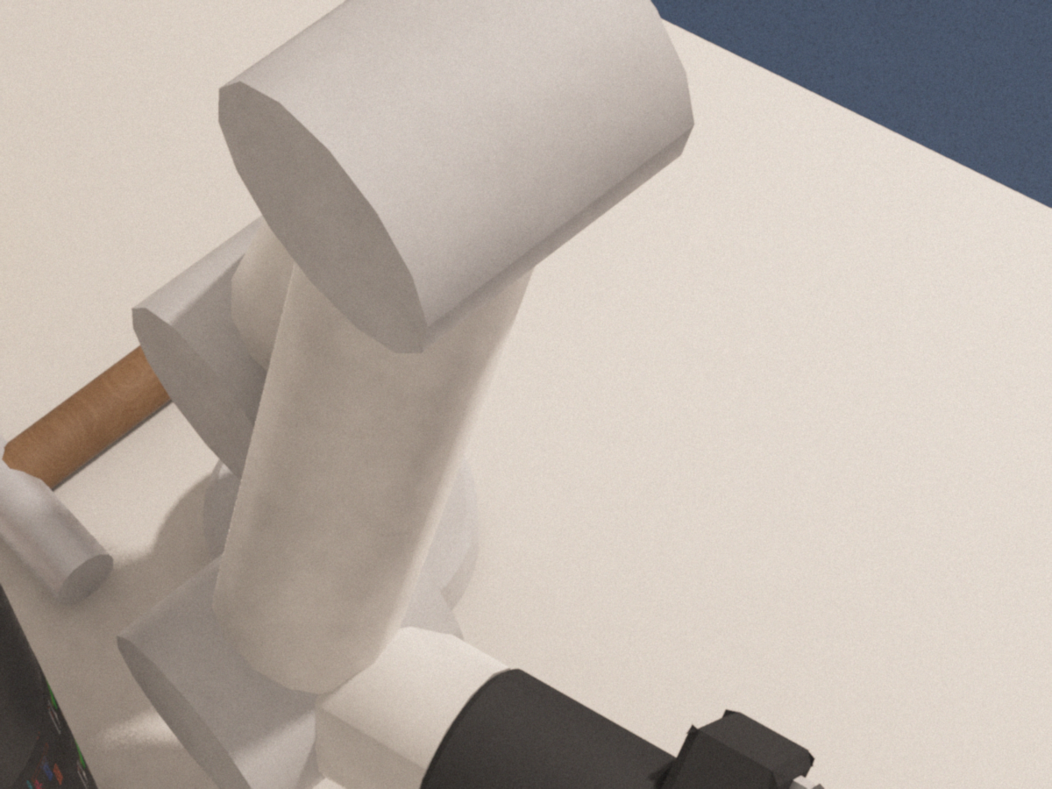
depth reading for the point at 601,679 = 95 cm
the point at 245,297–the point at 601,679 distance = 26 cm
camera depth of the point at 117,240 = 105 cm
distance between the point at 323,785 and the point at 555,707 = 17 cm
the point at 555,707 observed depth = 79 cm
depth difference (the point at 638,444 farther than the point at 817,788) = 23 cm
